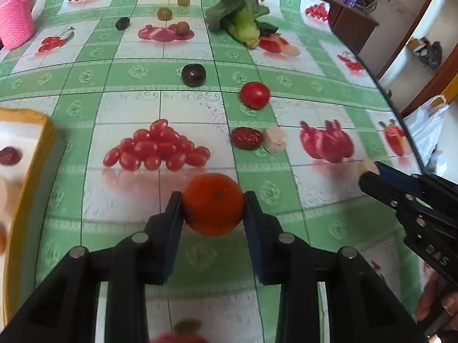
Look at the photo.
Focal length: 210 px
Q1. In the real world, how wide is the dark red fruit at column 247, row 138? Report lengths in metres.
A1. 0.020 m

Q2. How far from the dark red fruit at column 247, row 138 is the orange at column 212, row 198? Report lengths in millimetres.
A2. 100 mm

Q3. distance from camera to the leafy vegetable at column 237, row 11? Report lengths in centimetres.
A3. 28.6 cm

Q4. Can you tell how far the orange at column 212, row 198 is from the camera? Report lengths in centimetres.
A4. 10.1 cm

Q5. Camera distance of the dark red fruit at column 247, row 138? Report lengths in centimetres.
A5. 19.0 cm

